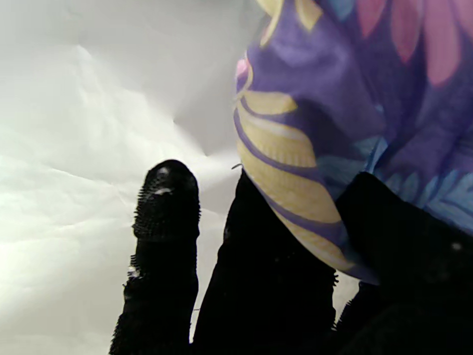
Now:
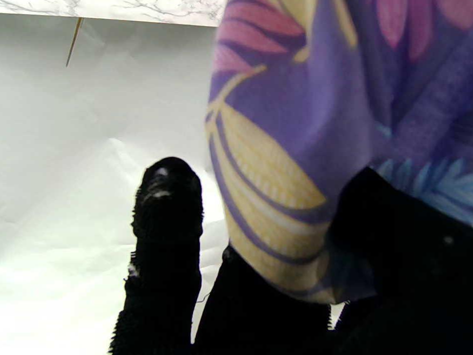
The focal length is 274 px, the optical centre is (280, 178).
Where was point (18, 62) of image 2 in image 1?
out of view
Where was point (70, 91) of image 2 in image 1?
out of view
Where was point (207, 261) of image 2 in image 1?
hidden
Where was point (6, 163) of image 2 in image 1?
out of view
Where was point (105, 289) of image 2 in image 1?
[15, 210]
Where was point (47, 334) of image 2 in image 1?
out of view
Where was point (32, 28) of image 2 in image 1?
out of view
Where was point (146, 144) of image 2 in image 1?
[116, 68]
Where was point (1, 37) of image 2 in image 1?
out of view
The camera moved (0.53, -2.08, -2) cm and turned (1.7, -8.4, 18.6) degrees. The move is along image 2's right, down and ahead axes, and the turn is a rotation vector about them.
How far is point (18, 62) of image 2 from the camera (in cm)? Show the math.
Same point in image 1: out of view, so can't triangulate
Estimated depth ≈ 43.9 cm
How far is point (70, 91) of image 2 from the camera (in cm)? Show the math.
Same point in image 1: out of view, so can't triangulate
Estimated depth ≈ 47.1 cm
